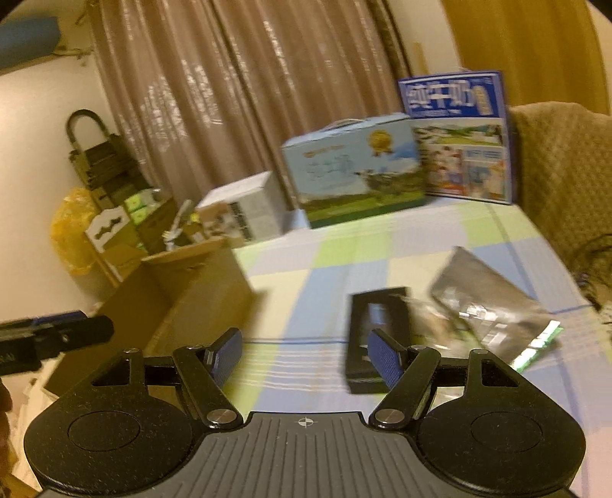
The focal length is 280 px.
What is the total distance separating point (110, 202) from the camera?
1.514 meters

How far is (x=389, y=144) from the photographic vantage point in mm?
521

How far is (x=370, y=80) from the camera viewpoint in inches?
46.39

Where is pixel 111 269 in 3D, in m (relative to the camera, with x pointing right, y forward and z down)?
(-1.036, 1.274, 0.023)

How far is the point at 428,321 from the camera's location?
0.961 feet

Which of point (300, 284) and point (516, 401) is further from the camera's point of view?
point (300, 284)

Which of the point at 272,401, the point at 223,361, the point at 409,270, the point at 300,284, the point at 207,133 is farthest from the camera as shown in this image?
the point at 207,133

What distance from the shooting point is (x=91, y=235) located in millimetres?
1205

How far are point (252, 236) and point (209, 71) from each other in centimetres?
127.4

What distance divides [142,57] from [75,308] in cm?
163.7

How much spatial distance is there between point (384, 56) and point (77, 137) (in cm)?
194.3

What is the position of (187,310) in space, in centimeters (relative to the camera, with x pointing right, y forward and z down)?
(-14.4, 32.7, 5.5)

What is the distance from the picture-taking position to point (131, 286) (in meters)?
0.467

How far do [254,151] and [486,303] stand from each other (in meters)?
1.509

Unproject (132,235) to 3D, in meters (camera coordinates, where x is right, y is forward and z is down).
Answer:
(-0.947, 1.360, -0.161)

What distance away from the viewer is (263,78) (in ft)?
4.211

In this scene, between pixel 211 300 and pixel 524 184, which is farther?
pixel 524 184

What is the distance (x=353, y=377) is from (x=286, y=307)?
21.0 cm

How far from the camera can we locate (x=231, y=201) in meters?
0.634

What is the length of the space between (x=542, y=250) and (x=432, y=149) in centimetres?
31.8

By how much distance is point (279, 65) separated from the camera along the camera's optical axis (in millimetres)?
1222

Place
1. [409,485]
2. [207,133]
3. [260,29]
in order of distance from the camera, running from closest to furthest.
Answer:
[409,485] < [260,29] < [207,133]

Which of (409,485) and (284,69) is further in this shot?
(284,69)
